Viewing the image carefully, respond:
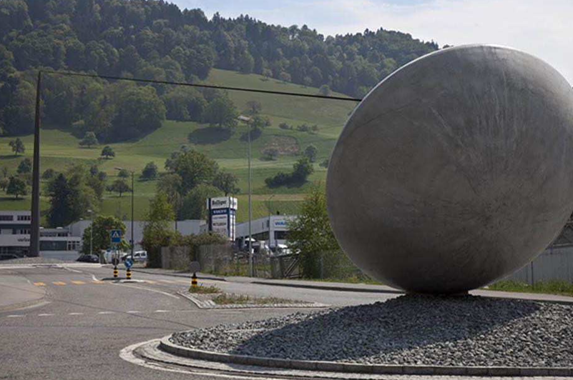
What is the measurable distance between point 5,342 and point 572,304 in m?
16.4

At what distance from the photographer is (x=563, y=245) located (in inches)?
1433

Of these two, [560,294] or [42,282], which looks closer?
[560,294]

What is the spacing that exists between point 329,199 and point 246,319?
261 inches

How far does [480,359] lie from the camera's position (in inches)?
433

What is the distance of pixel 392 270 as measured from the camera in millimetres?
13549

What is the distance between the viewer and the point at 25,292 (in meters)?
31.5

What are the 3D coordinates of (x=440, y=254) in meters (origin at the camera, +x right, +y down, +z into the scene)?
(2.34, 0.98, 13.04)

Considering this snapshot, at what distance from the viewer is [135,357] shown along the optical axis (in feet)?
41.7

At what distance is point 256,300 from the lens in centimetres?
2558

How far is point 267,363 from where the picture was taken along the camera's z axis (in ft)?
37.5

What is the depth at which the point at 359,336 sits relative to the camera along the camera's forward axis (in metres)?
12.3

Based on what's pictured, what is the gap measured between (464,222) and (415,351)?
91.3 inches

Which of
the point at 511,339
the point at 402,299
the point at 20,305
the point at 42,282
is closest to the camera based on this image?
the point at 511,339

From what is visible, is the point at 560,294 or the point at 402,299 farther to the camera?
the point at 560,294

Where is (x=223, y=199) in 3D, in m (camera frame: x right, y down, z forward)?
(-5.14, 0.78, 69.81)

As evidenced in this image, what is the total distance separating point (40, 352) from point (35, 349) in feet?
1.70

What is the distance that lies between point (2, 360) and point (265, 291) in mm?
20858

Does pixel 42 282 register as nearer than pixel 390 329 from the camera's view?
No

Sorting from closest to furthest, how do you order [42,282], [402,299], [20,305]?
[402,299] → [20,305] → [42,282]

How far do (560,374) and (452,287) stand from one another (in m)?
3.42

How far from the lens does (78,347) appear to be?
14303 millimetres

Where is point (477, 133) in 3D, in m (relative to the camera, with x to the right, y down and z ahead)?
(2.84, -0.84, 12.78)
